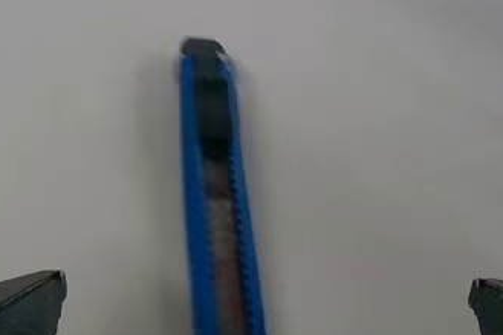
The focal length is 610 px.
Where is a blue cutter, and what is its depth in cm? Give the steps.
Position in the image: (230, 323)
Edges: (191, 271), (256, 264)
Size in the image = √((256 - 191)² + (271 - 264)²) = 65 px
Physical size ≈ 1.4 cm
Depth = focal length × physical size / size in the image = 610 × 1.4 / 65 = 13.1 cm
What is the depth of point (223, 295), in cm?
12.5
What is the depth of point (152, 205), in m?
0.135
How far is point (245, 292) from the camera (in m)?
0.126
